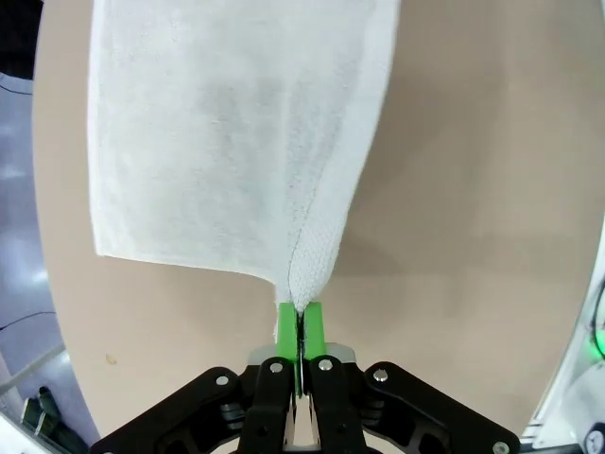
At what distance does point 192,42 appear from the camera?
0.25 metres

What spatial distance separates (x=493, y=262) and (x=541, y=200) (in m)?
0.06

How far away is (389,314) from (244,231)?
13.7 cm

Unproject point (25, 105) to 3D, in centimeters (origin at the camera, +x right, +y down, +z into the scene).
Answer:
(-159.3, -73.8, 141.5)

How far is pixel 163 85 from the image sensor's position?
0.862 feet

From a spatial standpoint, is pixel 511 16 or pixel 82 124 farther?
pixel 82 124

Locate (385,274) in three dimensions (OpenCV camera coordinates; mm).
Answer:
(65, 32, 261)

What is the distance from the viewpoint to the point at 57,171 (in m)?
0.32

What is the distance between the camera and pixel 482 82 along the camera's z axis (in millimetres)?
207

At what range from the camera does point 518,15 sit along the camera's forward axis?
183mm

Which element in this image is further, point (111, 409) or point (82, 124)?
point (111, 409)

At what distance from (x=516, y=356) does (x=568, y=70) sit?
0.24m

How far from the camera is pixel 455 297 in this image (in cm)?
25.2

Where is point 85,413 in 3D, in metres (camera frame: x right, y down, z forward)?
(-1.606, 1.339, 1.933)

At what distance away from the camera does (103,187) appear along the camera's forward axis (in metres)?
0.30

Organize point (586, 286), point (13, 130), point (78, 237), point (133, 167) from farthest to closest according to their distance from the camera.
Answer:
point (13, 130)
point (78, 237)
point (133, 167)
point (586, 286)

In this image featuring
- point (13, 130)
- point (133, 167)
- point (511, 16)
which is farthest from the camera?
point (13, 130)

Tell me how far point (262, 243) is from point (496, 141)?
200 millimetres

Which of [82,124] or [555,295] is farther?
[82,124]

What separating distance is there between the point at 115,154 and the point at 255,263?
173 millimetres

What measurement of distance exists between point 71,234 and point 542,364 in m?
0.51

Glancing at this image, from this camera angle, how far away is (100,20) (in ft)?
0.85

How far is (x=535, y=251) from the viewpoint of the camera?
22.7 cm
